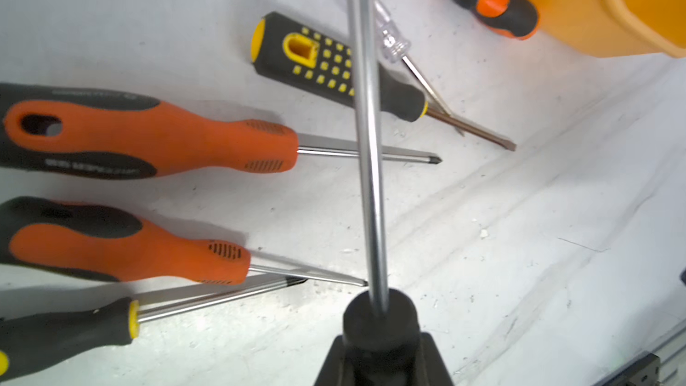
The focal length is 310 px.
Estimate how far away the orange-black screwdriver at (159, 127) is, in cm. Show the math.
Physical span ~ 2.6 cm
Edges: (154, 175), (163, 101)
Span in pixels = sqrt((163 - 154)**2 + (175 - 101)**2) = 75 px
Depth = focal length * physical span / span in pixels = 310 * 2.6 / 75 = 10.7 cm
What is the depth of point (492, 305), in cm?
25.0
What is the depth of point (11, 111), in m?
0.091
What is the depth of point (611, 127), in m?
0.305
